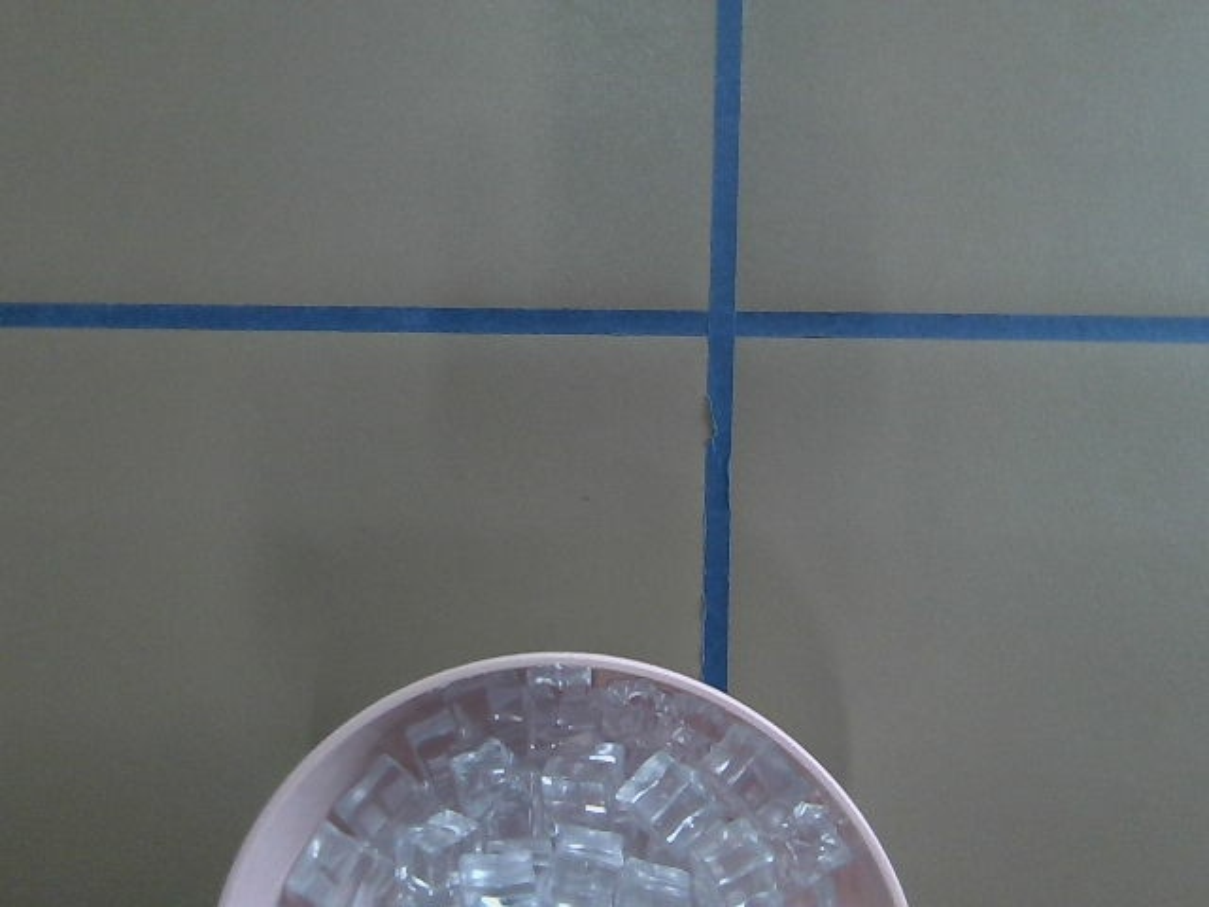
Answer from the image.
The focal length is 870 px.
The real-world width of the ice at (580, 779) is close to 1.0 inches.
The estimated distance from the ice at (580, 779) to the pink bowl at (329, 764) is 3.2 inches.
